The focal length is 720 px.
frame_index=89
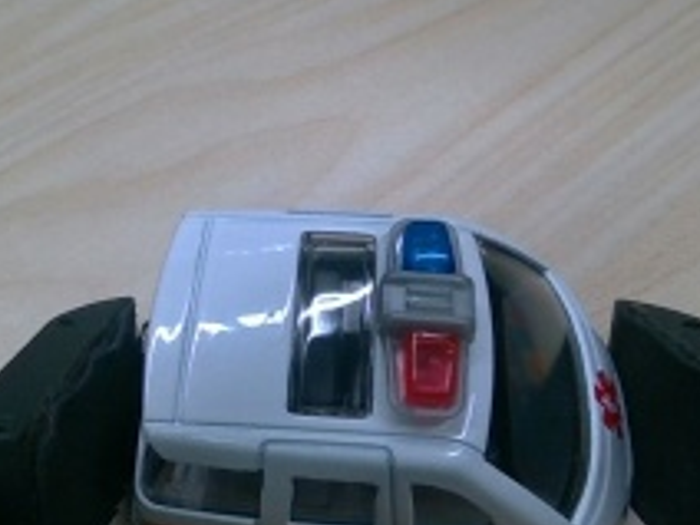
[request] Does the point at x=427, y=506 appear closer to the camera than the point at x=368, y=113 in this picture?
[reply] Yes.
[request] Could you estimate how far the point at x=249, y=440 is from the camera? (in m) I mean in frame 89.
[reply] 0.072 meters.
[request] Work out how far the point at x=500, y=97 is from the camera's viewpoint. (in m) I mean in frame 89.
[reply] 0.144 meters.
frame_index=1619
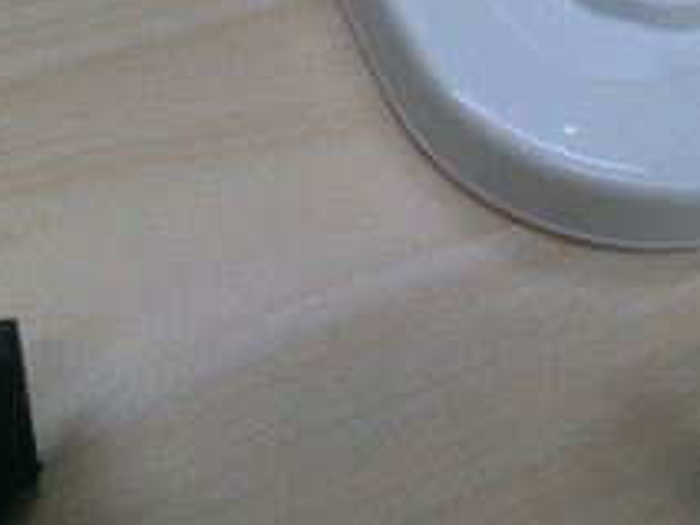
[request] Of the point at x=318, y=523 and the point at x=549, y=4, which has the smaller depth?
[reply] The point at x=318, y=523.
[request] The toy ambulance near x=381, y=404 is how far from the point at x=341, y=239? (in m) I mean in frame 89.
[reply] 0.022 meters.
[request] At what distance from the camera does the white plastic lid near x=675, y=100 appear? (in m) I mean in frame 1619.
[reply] 0.115 meters.
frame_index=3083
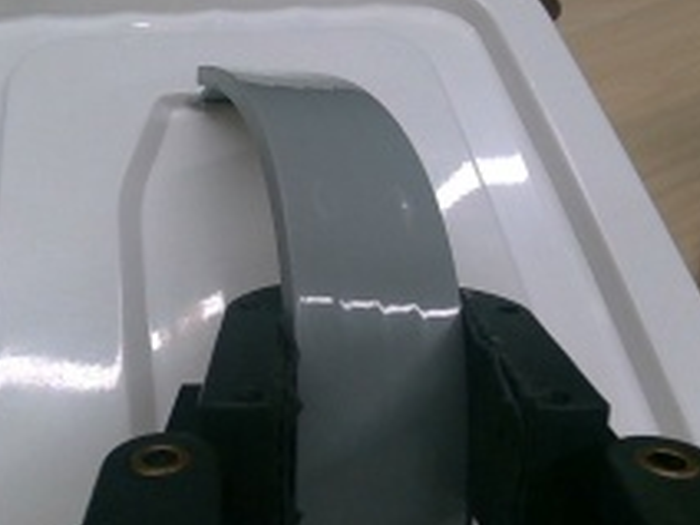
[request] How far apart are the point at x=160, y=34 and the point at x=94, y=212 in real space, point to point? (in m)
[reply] 0.079 meters.
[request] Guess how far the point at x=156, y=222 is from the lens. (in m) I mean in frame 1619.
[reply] 0.114 meters.
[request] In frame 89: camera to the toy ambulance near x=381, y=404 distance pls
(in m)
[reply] 0.075 meters.
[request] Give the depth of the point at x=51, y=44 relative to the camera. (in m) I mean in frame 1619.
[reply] 0.133 meters.
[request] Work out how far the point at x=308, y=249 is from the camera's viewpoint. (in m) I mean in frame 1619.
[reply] 0.113 meters.
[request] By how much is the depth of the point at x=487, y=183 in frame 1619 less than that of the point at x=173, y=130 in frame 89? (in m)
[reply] 0.022 meters.
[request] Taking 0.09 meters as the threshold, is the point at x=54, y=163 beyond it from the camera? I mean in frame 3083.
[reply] Yes.
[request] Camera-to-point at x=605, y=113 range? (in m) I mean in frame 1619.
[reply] 0.112 meters.
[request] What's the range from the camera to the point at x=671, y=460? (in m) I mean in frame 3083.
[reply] 0.072 meters.
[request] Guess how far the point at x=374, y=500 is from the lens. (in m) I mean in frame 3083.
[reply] 0.092 meters.
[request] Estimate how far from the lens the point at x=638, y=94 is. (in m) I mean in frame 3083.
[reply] 0.437 meters.
